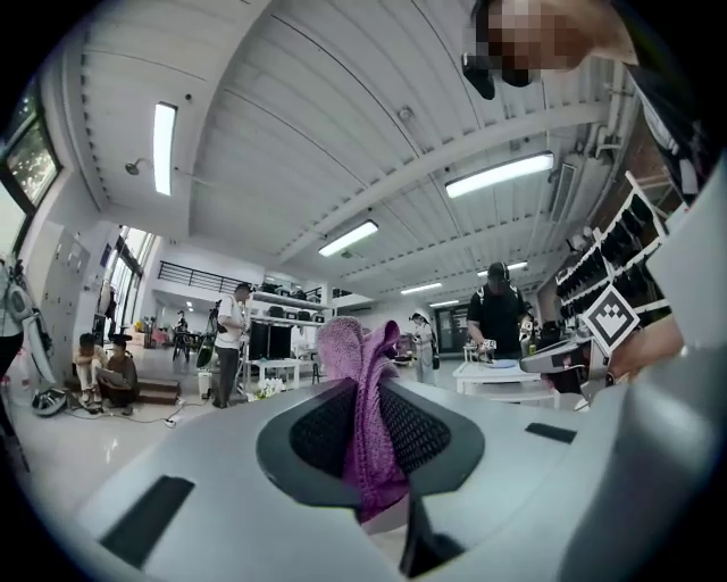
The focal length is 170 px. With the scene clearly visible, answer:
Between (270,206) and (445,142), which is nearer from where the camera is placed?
(445,142)

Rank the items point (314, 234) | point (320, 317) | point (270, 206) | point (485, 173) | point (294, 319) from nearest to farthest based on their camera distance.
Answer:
point (485, 173), point (270, 206), point (314, 234), point (294, 319), point (320, 317)

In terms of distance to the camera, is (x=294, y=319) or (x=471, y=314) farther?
(x=294, y=319)

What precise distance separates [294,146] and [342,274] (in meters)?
3.614

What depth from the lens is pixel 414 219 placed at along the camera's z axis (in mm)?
2626

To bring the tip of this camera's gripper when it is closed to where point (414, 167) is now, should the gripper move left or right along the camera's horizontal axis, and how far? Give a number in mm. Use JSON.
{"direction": "right", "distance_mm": 543}

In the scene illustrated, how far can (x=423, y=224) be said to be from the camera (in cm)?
272.4

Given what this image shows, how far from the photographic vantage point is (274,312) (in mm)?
2998

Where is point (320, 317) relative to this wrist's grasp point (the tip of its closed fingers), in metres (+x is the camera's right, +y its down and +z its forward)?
(-1.007, 0.533, 3.792)

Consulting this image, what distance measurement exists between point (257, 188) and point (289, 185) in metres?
0.447

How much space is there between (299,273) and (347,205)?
2411mm

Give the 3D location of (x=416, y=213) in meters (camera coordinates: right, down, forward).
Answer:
(0.814, -1.236, 2.469)

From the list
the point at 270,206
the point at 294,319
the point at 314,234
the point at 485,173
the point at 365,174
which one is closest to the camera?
the point at 485,173

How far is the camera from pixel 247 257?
3.170 m

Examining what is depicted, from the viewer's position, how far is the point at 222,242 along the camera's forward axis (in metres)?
2.768

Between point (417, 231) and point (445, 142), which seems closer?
point (445, 142)

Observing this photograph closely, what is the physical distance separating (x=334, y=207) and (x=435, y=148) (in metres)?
1.529

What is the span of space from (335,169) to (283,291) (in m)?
2.432

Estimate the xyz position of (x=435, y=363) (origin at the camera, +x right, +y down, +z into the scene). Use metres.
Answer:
(1.489, 1.470, 3.270)

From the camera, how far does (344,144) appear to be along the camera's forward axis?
1.437m

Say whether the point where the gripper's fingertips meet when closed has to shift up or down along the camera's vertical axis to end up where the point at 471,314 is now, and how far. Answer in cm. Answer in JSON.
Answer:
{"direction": "down", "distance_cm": 16.8}

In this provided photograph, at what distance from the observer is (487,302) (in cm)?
146.0

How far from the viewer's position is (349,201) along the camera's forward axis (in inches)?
86.56

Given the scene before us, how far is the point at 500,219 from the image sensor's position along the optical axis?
2.412m

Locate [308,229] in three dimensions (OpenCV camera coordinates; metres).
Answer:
(-0.965, -1.107, 2.812)

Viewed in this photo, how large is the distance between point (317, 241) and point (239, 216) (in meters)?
1.461

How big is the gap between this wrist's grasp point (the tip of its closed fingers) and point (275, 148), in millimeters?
2223
